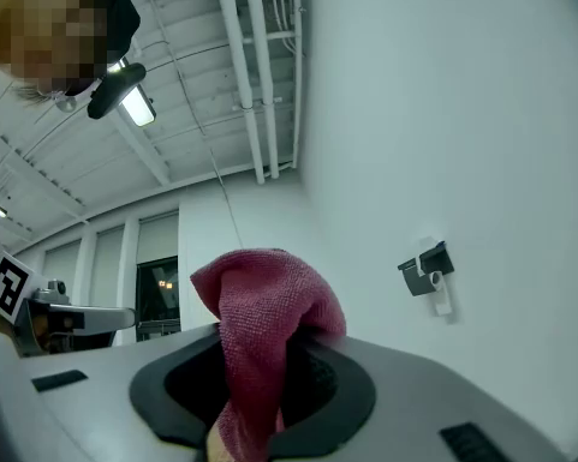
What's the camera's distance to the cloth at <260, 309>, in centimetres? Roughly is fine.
8 centimetres.
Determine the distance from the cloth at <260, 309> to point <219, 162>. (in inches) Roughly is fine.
92 inches.
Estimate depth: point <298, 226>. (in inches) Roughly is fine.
75 inches.
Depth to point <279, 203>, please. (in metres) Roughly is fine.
2.03 metres.
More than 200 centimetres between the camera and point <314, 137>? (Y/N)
N.
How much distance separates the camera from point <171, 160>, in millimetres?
1787 millimetres.
